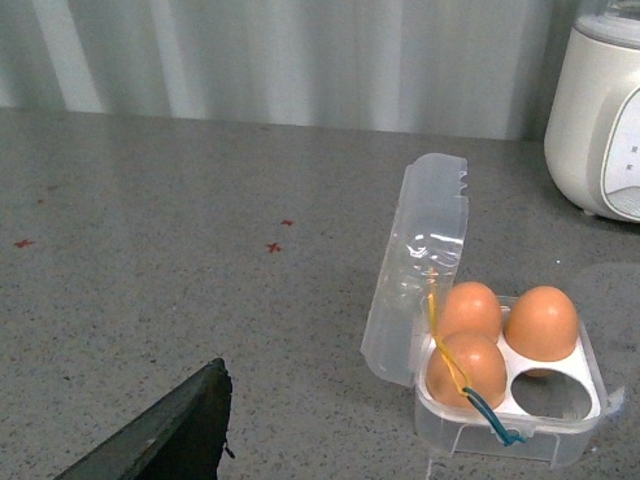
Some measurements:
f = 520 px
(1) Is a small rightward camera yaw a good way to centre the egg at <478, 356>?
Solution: yes
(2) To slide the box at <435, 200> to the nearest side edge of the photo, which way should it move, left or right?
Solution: right
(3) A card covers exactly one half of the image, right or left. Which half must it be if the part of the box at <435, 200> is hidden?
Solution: right
